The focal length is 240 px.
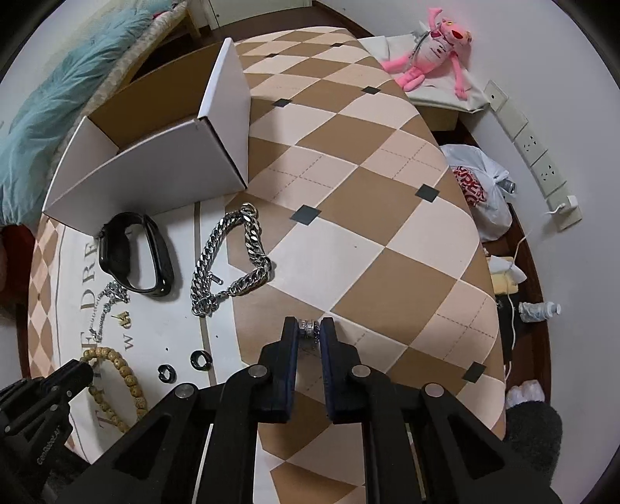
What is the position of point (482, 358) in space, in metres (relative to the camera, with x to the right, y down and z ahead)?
(0.111, 0.060, 0.113)

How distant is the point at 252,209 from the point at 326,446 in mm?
157

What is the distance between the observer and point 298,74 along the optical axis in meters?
0.19

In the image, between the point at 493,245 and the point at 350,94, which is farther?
the point at 493,245

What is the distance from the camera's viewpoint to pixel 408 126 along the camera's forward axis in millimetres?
160

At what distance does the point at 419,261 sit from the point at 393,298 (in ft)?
0.09

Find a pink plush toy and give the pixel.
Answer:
(438, 50)

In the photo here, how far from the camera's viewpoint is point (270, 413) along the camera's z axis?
66 millimetres

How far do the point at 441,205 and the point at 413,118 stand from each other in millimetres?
88

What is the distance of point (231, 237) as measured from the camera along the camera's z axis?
0.15 m

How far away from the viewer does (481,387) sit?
108mm

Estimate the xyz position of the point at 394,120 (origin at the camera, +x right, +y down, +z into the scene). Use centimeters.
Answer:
(7.1, -11.8, 16.3)

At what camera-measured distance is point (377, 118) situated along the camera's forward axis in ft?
0.54

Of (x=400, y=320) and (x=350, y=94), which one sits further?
(x=350, y=94)

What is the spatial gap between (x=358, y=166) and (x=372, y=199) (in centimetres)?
2.8

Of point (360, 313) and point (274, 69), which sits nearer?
point (360, 313)

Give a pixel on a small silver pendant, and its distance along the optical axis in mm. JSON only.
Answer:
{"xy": [309, 329], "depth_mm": 127}

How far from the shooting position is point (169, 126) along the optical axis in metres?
0.19

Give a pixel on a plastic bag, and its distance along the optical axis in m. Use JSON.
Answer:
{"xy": [480, 189], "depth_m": 0.415}

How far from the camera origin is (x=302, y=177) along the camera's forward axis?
15.6cm
